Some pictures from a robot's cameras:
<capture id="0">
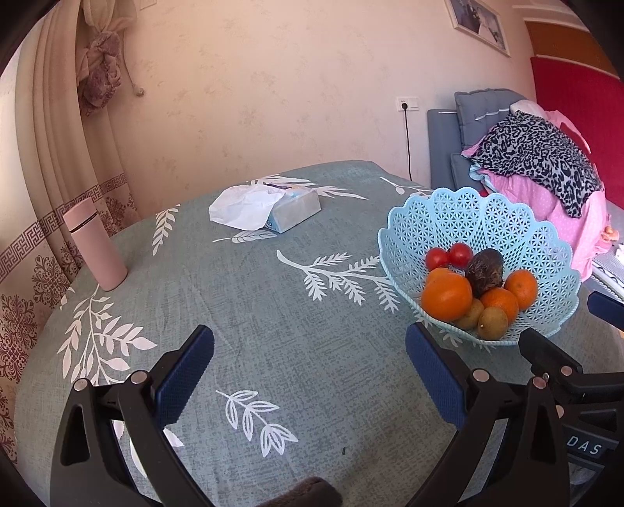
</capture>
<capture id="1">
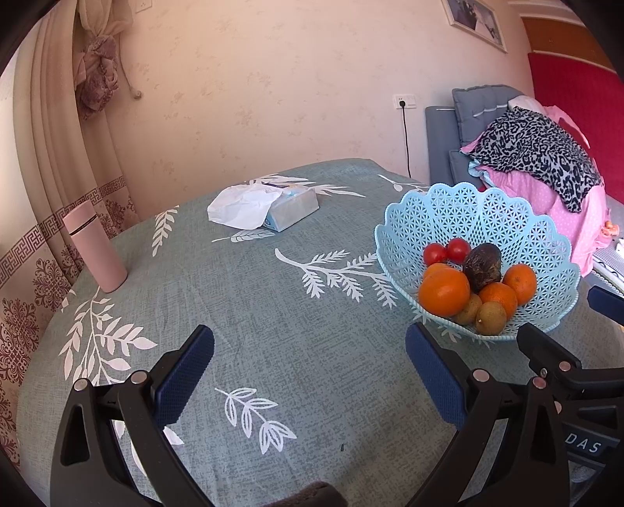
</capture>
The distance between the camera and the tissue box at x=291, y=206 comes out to 35.4 centimeters.
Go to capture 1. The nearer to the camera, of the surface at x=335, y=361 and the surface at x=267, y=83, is the surface at x=335, y=361.
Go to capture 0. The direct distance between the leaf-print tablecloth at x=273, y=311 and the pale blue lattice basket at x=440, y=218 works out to 22.0 centimeters.
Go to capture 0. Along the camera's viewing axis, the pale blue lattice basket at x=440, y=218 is 25.7 centimeters out.
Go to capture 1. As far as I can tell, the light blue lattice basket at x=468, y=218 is 24.6 centimeters from the camera.
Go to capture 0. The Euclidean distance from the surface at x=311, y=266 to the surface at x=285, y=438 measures 18.9 centimeters.
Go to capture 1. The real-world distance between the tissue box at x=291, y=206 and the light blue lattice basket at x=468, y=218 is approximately 24.9 centimeters.
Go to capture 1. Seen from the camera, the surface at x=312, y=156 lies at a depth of 110.7 centimeters.
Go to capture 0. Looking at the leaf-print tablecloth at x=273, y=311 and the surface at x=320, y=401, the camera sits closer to the surface at x=320, y=401.
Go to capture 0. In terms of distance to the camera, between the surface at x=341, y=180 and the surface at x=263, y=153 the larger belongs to the surface at x=263, y=153.
